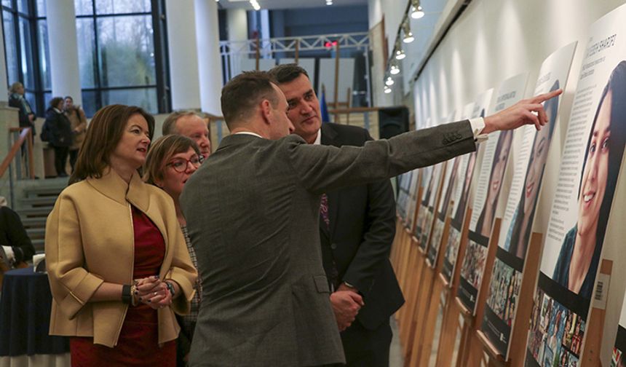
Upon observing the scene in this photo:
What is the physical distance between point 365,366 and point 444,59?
599 centimetres

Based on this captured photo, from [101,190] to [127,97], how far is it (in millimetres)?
19649

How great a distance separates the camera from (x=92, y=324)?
3152 millimetres

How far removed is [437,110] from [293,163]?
7968 mm

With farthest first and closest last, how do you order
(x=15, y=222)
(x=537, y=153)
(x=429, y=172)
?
(x=429, y=172) > (x=15, y=222) > (x=537, y=153)

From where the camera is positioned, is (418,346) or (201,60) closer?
(418,346)

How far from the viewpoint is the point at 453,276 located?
174 inches

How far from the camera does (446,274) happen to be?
15.9 ft

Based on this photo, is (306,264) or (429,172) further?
(429,172)

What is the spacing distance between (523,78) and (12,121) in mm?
12426

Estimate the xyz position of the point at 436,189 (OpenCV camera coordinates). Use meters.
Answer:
(1.07, 0.05, 6.95)

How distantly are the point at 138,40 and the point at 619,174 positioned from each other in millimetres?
21342

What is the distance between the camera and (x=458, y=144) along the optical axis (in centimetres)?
220

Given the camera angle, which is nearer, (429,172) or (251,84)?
(251,84)

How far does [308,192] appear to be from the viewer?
7.59 feet

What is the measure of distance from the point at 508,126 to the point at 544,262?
23.1 inches

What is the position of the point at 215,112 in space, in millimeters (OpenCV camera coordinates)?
(-2499, -1825, 20562)

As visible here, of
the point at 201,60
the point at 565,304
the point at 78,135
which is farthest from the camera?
the point at 201,60

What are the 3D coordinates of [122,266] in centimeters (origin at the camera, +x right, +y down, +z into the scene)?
(-75, 33, 317)

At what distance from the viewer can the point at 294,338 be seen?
2.32 m

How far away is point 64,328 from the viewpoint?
10.3 ft

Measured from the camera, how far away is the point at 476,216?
4.09 meters

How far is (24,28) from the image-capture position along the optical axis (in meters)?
21.5
